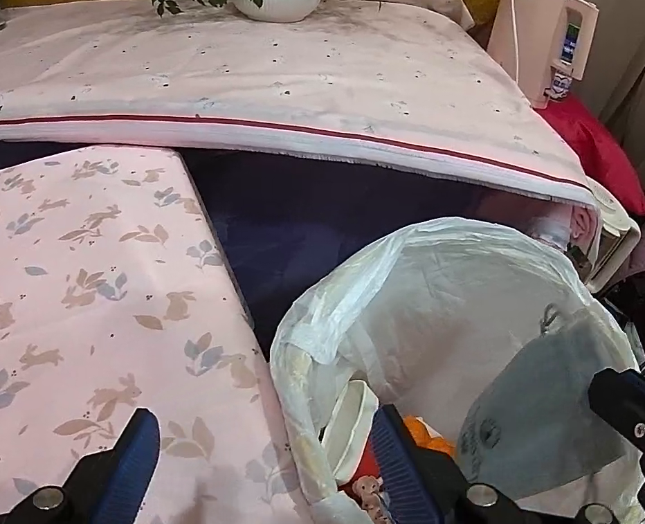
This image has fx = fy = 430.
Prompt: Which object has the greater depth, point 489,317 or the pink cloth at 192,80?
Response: The pink cloth at 192,80.

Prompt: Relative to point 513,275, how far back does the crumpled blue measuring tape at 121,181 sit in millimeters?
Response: Not in this picture.

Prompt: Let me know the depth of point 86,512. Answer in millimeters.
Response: 62 mm.

